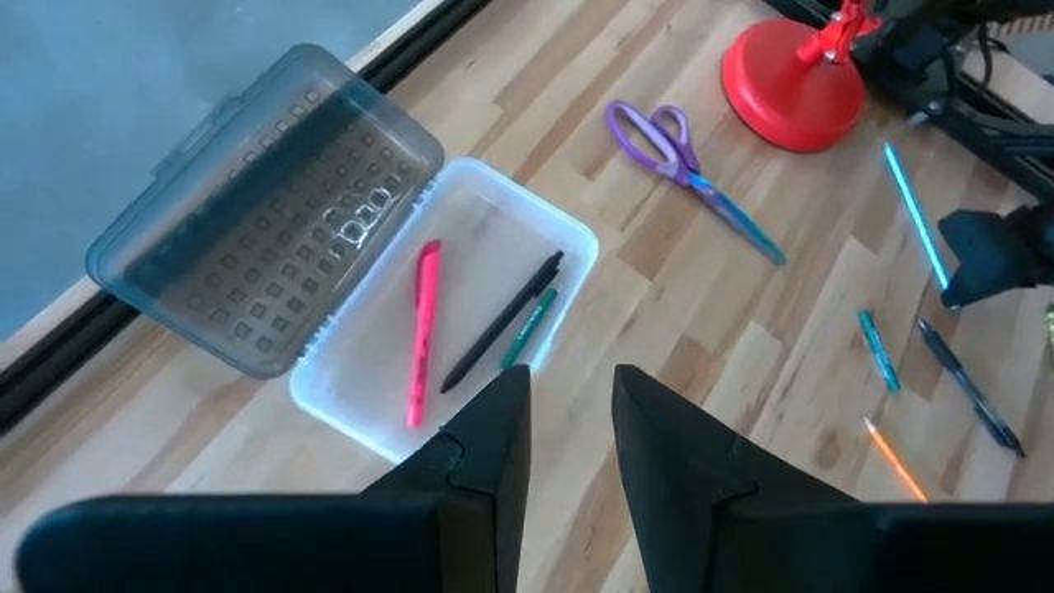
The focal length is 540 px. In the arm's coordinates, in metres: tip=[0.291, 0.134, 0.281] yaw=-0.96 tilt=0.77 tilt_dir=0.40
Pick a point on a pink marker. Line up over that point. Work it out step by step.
Pink marker: pixel (424, 331)
Going straight down, the gripper lands at: (463, 488)
Offset right in the picture ≈ -0.035 m
Offset up in the picture ≈ 0.107 m
Picture right, in the arm's axes = (cos(yaw), sin(yaw)) = (cos(-0.96), sin(-0.96)) = (0.574, -0.819)
Picture up, in the arm's axes = (-sin(yaw), cos(yaw)) = (0.819, 0.574)
Move = offset right · picture right + offset up · picture up = -0.035 · (0.574, -0.819) + 0.107 · (0.819, 0.574) = (0.068, 0.090) m
Goal = tip + move = (0.291, 0.134) + (0.068, 0.090) = (0.359, 0.224) m
Distance to move = √(0.068² + 0.090²) = 0.113 m
Lined up to begin with (within 0.02 m)? 0.113 ≥ 0.02, so no
